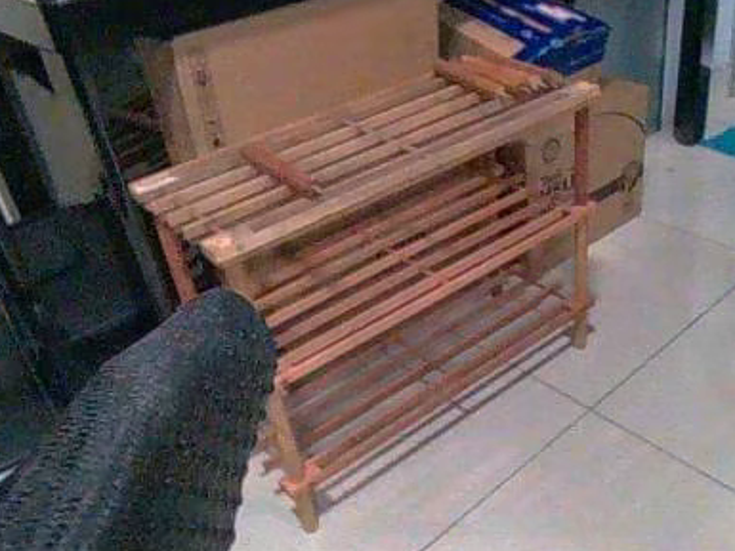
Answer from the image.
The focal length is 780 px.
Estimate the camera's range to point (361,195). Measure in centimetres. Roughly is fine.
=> ~87 centimetres
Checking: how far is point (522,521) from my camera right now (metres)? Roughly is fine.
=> ~0.98 metres
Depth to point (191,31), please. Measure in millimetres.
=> ~965 millimetres
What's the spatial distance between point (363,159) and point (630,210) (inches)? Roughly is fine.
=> ~30 inches
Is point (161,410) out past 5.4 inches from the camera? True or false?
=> false
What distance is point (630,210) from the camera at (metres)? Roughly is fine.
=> ~1.50 metres
